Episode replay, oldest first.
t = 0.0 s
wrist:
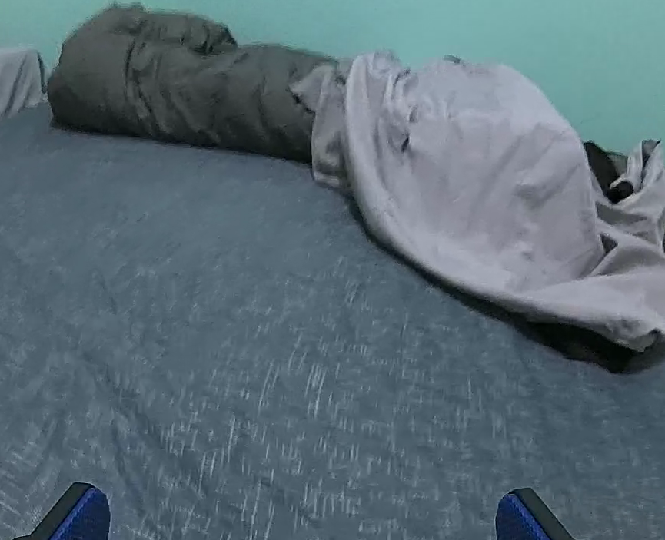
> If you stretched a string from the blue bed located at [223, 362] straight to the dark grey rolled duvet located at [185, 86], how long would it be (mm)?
Roughly 587 mm.
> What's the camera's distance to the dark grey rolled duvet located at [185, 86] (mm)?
Estimated at 734 mm.
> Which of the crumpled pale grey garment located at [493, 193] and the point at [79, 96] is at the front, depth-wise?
That's the crumpled pale grey garment located at [493, 193].
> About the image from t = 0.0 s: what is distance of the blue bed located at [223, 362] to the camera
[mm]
That's 322 mm.
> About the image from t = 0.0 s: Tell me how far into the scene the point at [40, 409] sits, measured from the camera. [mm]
That's 239 mm.
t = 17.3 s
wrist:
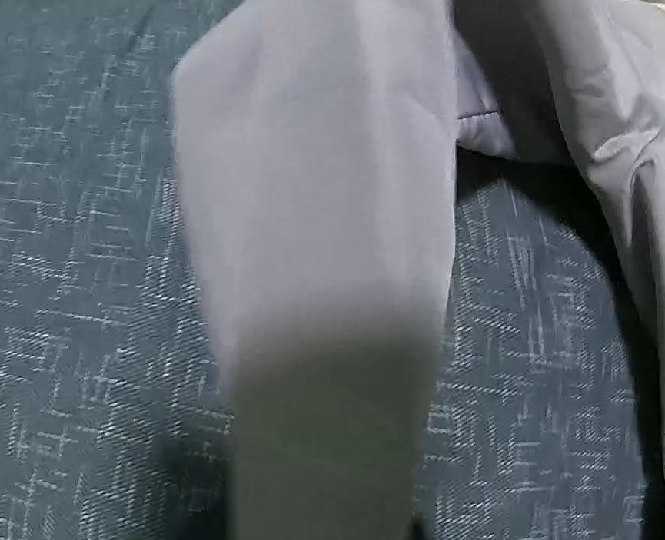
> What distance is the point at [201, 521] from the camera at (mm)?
I'd estimate 110 mm.
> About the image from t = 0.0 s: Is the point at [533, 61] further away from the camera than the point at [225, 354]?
yes
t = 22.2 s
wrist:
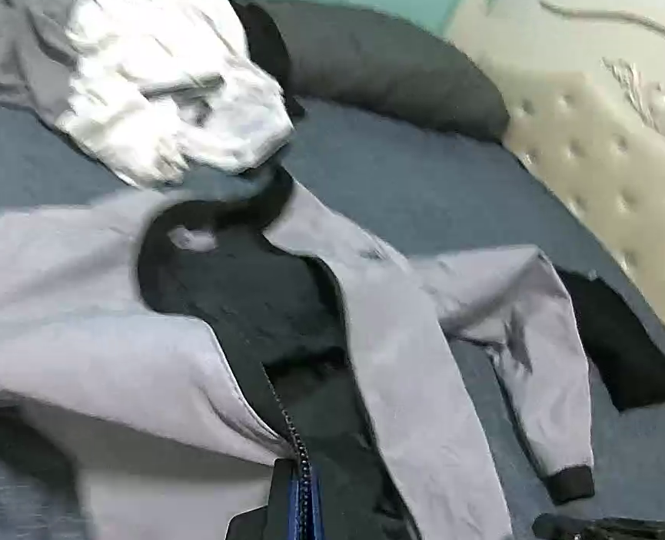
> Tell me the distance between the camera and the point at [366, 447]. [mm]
Around 404 mm.
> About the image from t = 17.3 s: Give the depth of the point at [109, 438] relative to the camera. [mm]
118 mm, roughly.
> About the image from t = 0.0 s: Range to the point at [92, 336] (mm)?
312 mm.
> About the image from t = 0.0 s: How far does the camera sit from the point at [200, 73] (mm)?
Depth: 740 mm.
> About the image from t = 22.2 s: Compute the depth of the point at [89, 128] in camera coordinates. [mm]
Close to 562 mm.
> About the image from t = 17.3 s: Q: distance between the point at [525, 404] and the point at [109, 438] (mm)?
Best guess: 134 mm.
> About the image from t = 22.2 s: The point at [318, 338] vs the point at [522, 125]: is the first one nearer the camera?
yes
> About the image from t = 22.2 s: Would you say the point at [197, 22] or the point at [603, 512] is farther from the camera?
Farther: the point at [197, 22]
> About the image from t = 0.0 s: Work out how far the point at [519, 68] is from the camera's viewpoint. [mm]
Close to 1009 mm.
